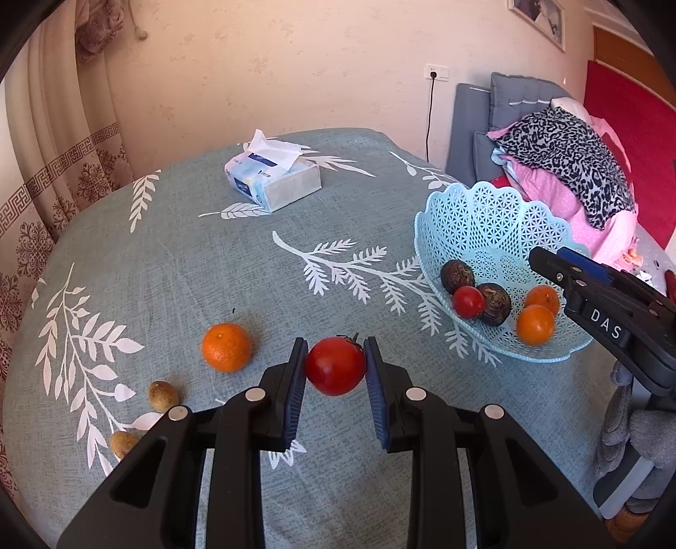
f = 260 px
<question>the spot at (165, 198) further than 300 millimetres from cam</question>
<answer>yes</answer>
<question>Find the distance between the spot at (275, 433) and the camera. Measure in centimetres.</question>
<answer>6.1 centimetres</answer>
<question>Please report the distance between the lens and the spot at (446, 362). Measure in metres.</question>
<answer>0.191 metres</answer>
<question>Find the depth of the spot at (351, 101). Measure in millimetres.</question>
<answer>1000 millimetres</answer>
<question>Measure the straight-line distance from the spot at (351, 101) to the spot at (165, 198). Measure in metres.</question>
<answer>1.006 metres</answer>
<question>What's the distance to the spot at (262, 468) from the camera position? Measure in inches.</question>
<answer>5.5 inches</answer>
